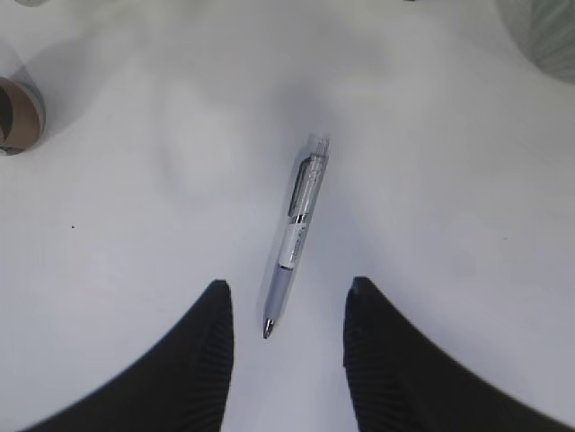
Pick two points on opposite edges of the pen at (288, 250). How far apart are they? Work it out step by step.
True size ≈ 15.0 cm
Endpoints: (264, 338), (321, 138)
Apparent size = sqrt((321 - 264)^2 + (338 - 138)^2) = 208 px
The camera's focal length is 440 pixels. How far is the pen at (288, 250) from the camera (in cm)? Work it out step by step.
Depth = focal length * true size / apparent size = 440 * 15.0 / 208 = 31.7 cm
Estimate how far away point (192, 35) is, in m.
0.33
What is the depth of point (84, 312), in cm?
35.0
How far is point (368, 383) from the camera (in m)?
0.09
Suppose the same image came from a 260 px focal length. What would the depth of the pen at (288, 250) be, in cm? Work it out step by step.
Depth = focal length * true size / apparent size = 260 * 15.0 / 208 = 18.8 cm
